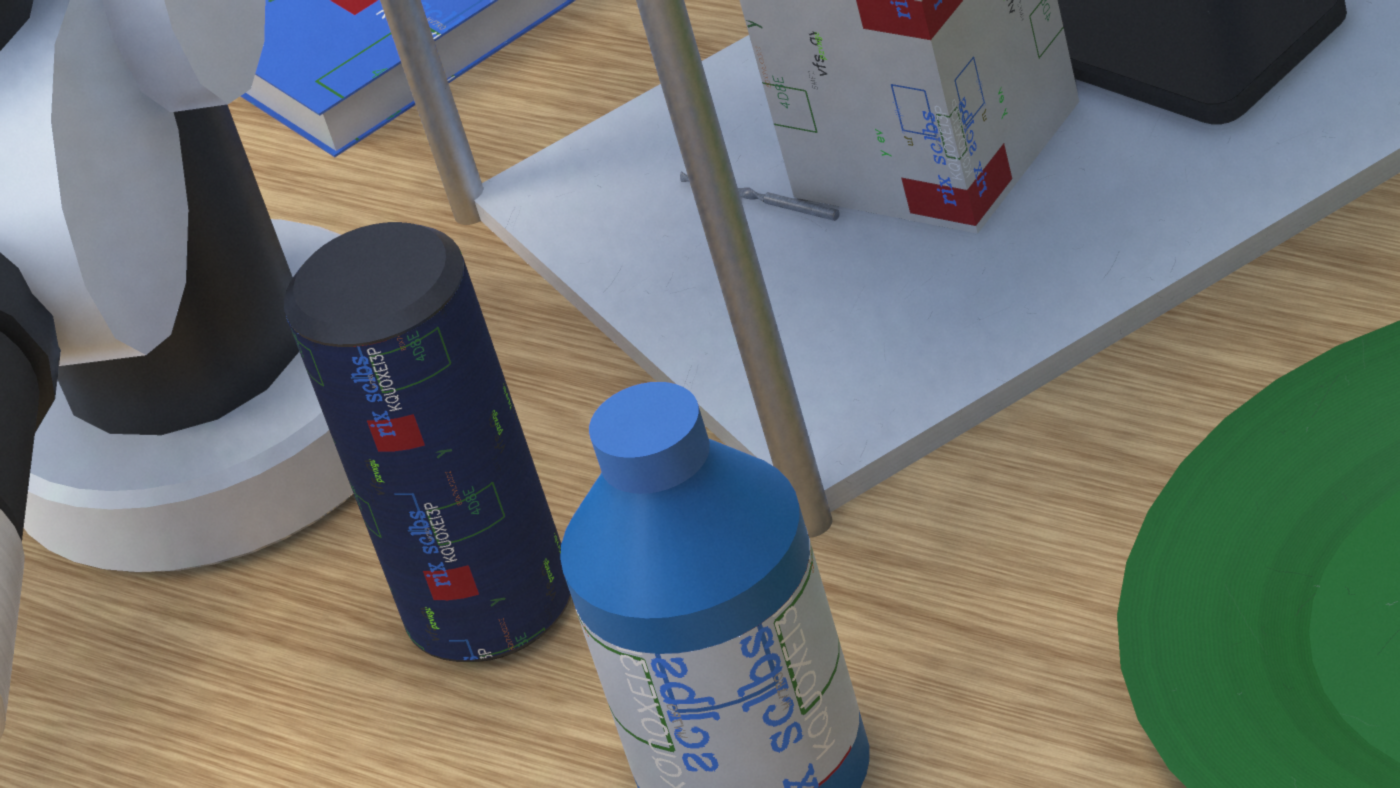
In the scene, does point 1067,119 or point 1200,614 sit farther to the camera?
point 1067,119

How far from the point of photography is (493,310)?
4.579 feet

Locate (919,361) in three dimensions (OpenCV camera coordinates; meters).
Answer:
(0.068, -0.010, 1.311)

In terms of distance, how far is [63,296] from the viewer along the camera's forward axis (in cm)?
116.9

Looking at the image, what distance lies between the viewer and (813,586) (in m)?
1.148

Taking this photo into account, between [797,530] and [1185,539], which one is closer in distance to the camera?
[797,530]

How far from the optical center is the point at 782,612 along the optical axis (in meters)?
1.135

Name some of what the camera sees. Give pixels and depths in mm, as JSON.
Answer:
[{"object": "bottle", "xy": [707, 608], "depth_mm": 1120}]

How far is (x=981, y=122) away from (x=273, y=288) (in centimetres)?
23.0

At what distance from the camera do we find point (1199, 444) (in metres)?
1.240

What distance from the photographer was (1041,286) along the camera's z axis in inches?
52.15

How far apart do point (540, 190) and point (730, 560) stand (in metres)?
0.330

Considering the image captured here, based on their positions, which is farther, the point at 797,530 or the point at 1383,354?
the point at 1383,354

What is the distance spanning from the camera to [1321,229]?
1.328 m

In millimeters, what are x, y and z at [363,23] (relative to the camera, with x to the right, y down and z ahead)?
(-120, -132, 1508)

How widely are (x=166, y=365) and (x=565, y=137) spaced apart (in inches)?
7.70

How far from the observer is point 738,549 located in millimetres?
1122

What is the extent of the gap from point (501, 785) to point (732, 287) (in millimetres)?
159
